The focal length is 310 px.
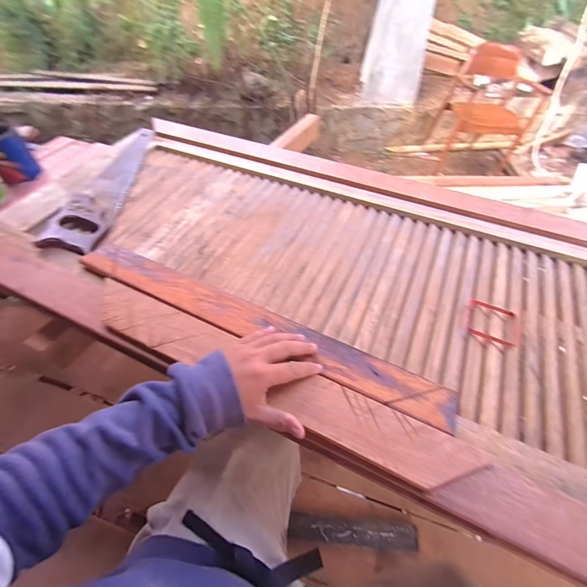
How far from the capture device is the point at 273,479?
0.517 m

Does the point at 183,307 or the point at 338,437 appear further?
the point at 183,307

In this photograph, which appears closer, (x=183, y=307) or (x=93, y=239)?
(x=183, y=307)

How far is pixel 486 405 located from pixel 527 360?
108 millimetres

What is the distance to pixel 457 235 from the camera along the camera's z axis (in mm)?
609

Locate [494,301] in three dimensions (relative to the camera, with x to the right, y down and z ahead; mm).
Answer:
(333, 14, 512)

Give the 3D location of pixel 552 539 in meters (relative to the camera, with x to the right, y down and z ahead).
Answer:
(0.254, 0.241, 0.302)

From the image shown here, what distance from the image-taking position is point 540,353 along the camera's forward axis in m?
0.457

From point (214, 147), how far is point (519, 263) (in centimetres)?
73.4

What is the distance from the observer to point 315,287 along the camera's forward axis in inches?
20.90

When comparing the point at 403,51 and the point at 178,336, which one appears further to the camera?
the point at 403,51

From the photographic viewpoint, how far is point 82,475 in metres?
0.291

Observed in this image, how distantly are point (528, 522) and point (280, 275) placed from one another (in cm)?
43.8

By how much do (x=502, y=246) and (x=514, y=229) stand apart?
2.09 inches

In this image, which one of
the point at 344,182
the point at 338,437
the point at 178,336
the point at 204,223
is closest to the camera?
the point at 338,437

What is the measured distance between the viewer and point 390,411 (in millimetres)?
369

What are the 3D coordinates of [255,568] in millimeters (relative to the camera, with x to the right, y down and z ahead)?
(-48, 344, 386)

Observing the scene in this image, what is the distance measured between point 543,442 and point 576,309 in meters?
0.251

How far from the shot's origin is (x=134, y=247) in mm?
587

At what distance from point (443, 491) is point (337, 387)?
151 millimetres

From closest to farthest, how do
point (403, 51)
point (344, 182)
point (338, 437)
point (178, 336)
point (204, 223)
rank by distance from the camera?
point (338, 437) → point (178, 336) → point (204, 223) → point (344, 182) → point (403, 51)

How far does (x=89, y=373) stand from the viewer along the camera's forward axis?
1.008 meters

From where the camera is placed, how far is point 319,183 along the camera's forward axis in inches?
28.12
